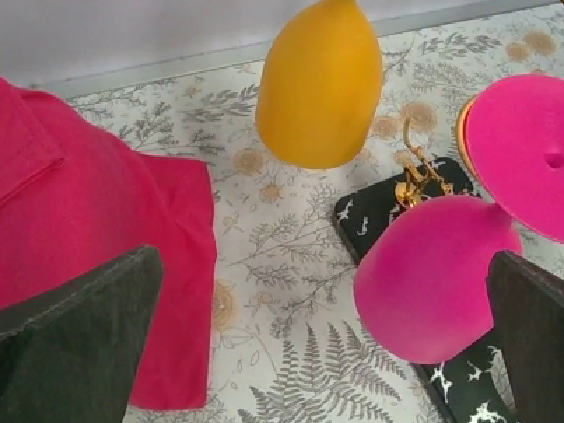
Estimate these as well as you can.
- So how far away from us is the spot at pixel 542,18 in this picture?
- About 65.4 cm.
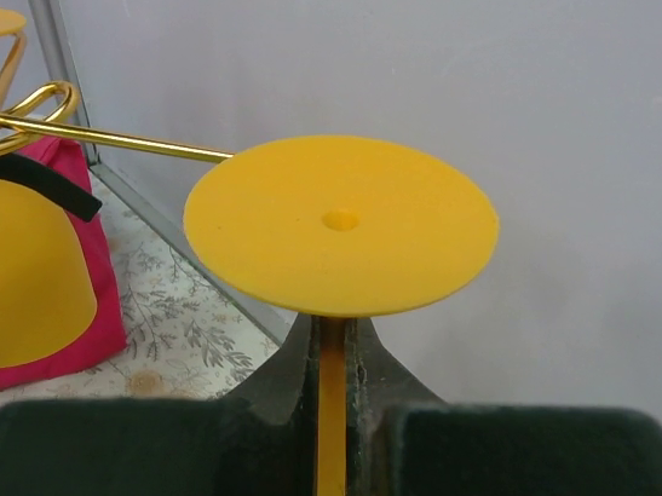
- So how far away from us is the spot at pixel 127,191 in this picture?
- About 66.9 cm.
